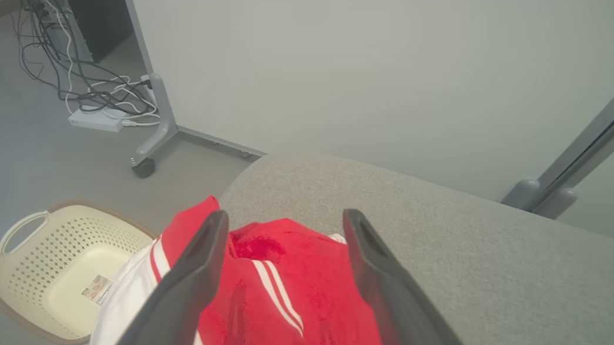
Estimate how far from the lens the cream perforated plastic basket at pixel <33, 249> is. It's 21 inches away.
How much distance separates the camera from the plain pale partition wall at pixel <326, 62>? About 23 inches.
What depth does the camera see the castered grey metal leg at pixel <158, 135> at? It's about 33 inches away.
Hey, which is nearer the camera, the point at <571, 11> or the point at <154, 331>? The point at <154, 331>.
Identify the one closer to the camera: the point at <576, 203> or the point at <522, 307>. The point at <522, 307> sits closer.
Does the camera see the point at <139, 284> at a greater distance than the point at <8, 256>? no
